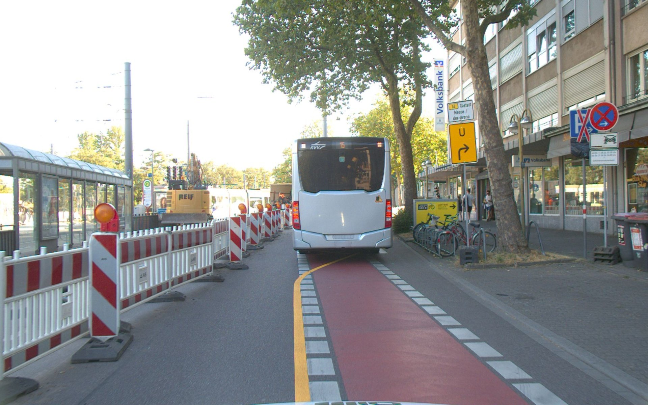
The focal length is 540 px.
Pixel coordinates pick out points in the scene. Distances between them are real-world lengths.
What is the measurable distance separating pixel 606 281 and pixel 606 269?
1.55 m

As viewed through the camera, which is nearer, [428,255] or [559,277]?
[559,277]

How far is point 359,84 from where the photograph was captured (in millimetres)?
30488

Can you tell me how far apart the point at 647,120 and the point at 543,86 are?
11.8 metres

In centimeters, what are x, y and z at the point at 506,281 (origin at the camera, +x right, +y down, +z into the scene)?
(334, 147, 1027)

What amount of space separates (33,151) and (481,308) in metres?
14.8

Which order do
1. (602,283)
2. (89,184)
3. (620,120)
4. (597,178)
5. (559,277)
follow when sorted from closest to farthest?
(602,283) < (559,277) < (620,120) < (597,178) < (89,184)

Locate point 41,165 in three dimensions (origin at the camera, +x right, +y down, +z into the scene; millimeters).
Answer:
(-8460, -945, 16004)

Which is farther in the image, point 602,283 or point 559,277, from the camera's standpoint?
point 559,277

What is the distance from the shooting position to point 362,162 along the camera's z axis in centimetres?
1310

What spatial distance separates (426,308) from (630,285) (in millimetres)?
4078

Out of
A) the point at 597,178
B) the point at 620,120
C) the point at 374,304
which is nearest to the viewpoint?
the point at 374,304

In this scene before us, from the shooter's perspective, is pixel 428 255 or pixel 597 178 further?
pixel 597 178

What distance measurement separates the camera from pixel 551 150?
18.2 metres

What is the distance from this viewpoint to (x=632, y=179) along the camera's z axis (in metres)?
17.5

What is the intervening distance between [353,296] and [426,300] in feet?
3.90

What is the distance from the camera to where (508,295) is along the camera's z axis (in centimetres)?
881

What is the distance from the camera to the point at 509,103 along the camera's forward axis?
28.5 meters

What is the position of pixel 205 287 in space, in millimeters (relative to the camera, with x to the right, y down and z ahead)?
(-2263, 1536, 9918)

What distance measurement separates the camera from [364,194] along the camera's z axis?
13125 mm

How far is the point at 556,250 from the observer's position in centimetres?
1421

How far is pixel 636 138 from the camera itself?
16.3 metres

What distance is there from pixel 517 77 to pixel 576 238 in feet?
39.6
